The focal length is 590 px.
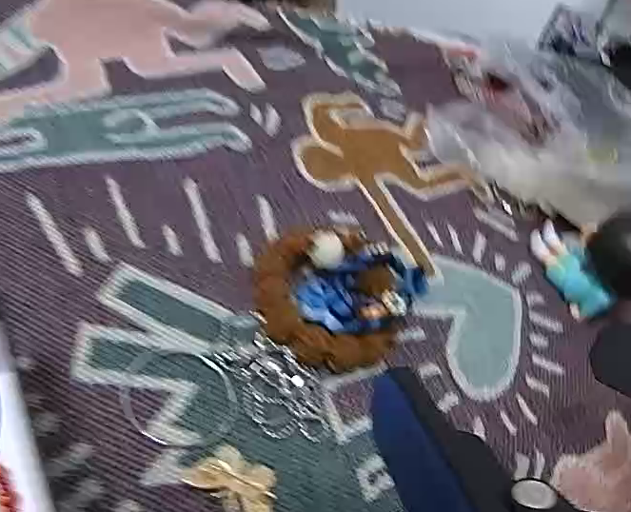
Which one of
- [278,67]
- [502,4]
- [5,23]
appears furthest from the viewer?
[502,4]

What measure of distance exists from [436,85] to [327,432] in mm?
416

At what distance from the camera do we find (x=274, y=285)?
0.990 feet

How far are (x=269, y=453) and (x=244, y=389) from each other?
34 mm

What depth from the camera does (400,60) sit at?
22.67 inches

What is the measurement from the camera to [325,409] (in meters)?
0.28

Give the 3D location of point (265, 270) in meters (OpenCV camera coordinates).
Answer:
(-0.026, 0.008, 0.309)

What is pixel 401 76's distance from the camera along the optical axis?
561 mm

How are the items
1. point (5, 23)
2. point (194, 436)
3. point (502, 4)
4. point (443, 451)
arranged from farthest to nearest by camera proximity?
point (502, 4) → point (5, 23) → point (194, 436) → point (443, 451)

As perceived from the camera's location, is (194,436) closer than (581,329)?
Yes

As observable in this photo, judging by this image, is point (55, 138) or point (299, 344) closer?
point (299, 344)

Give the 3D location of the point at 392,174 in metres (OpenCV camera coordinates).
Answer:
(0.059, -0.060, 0.440)

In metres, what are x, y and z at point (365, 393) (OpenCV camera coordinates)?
(0.028, 0.071, 0.299)

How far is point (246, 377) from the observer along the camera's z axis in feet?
0.90

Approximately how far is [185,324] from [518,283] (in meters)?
0.25

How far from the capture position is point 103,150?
0.34 m

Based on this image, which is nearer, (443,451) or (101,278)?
(443,451)

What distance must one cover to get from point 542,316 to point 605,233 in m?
0.07

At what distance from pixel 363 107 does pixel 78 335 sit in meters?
0.33

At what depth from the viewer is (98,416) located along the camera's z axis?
234mm

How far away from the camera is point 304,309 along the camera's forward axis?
0.30 metres

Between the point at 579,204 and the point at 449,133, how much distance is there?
11.9cm

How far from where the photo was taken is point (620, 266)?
373 mm
